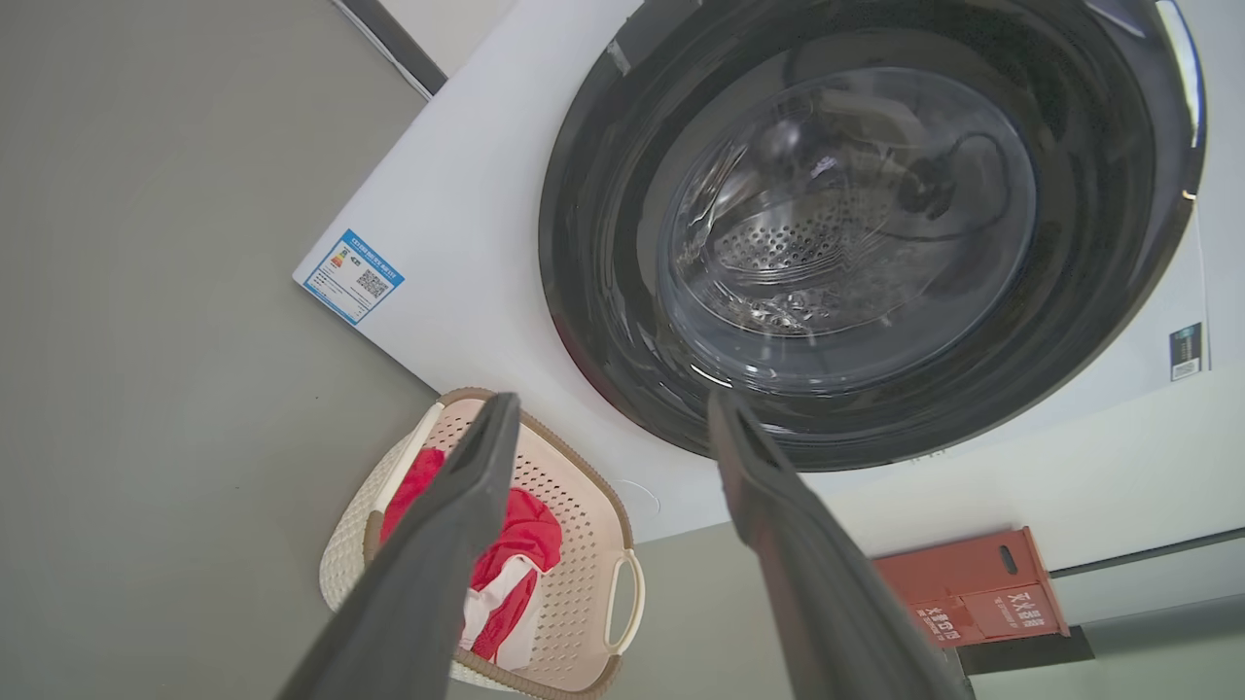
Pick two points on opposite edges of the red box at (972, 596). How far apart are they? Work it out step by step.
True span ≈ 31.2 cm
Edge pixels: (960, 539), (982, 643)
Span in pixels = √((982 - 960)² + (643 - 539)²) = 106 px
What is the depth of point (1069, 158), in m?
0.309
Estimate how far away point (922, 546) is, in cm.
138.9
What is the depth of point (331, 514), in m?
0.442
